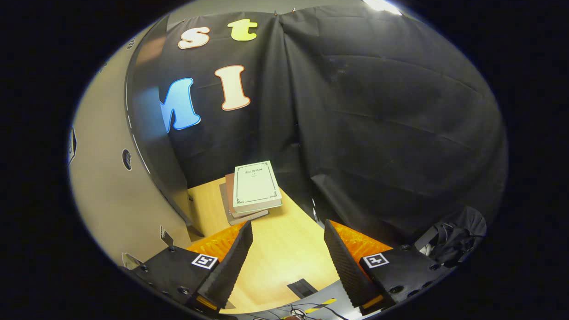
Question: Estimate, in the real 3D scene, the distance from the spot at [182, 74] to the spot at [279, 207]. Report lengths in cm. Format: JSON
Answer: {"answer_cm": 84.0}

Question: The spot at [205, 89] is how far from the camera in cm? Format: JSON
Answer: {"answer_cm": 55.9}

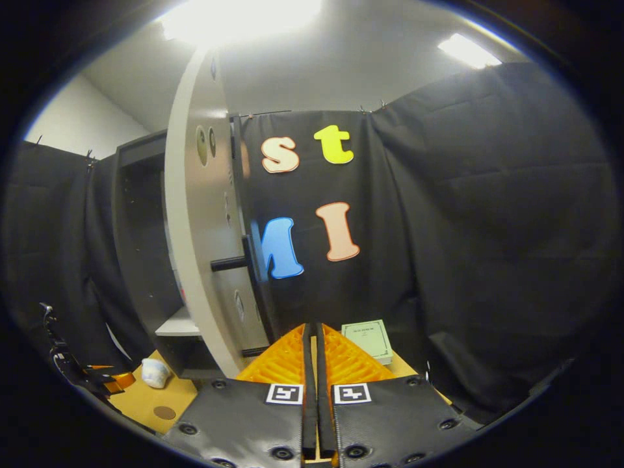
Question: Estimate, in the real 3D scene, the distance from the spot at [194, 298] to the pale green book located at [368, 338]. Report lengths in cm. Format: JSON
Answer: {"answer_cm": 66.2}

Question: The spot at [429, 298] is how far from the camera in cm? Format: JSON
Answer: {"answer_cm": 76.6}

